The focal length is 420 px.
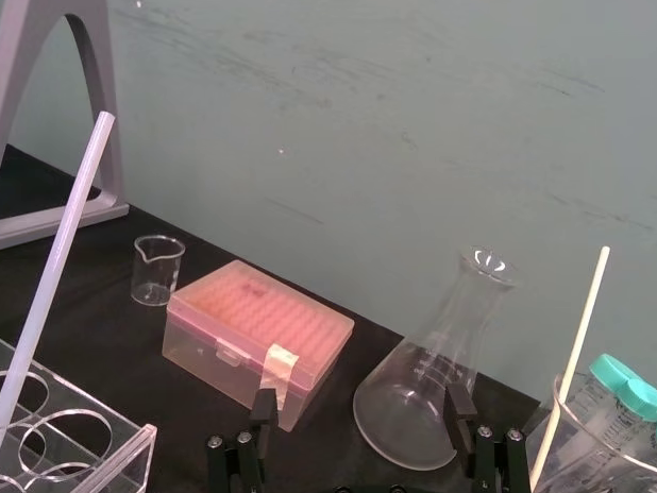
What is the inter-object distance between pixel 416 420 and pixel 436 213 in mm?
413

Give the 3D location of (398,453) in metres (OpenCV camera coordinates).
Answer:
(0.048, 0.143, 0.285)

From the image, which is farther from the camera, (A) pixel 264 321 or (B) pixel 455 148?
(B) pixel 455 148

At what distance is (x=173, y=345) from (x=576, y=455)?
267 mm

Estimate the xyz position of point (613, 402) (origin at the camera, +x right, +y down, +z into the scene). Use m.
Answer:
(0.172, 0.094, 0.246)

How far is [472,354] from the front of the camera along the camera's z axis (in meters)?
0.273

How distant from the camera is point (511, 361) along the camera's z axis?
672mm

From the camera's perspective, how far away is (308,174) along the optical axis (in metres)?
0.693

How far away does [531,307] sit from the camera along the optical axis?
24.98 inches

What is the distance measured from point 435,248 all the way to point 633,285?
0.915 ft

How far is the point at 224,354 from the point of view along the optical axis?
279 millimetres

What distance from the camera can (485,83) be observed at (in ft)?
1.858

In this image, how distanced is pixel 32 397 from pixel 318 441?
17.9 cm

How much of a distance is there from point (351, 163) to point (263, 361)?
0.451 metres

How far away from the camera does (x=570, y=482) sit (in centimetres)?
23.9

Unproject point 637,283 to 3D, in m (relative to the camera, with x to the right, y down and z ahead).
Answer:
(0.434, 0.052, 0.574)

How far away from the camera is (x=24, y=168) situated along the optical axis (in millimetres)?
492

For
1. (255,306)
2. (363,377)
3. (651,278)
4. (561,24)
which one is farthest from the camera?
(651,278)

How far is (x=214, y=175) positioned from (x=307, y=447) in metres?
0.574

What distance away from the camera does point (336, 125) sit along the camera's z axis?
653 millimetres

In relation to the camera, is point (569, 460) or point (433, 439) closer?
point (569, 460)

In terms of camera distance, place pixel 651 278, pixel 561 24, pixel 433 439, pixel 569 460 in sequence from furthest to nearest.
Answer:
pixel 651 278 > pixel 561 24 > pixel 433 439 > pixel 569 460

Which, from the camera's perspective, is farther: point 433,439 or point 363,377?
point 363,377
